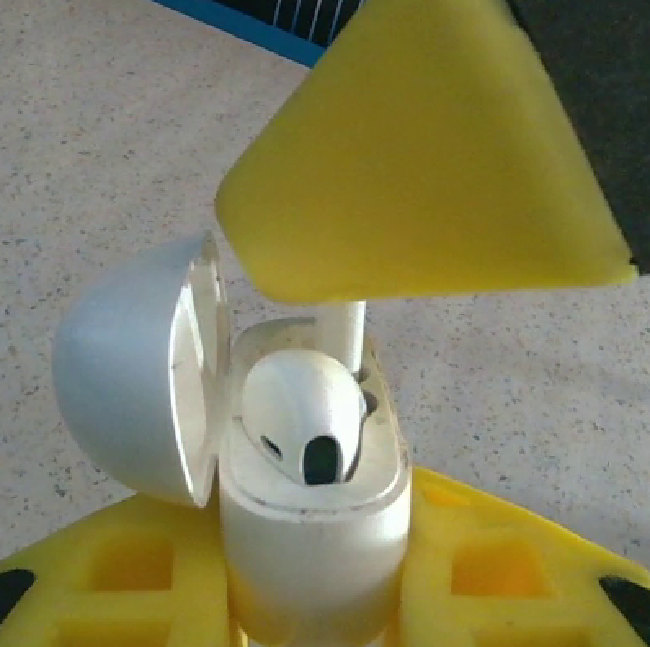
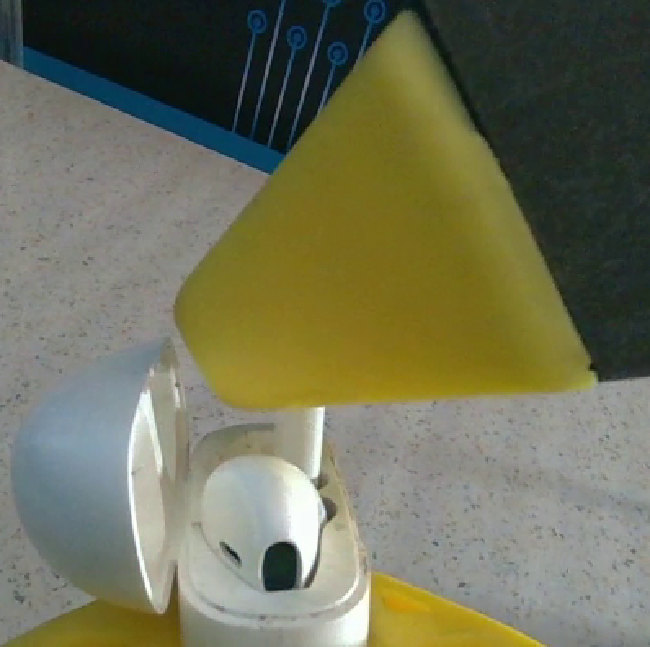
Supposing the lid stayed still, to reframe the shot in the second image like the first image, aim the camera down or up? down
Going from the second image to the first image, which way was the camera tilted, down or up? down
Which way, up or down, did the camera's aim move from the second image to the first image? down
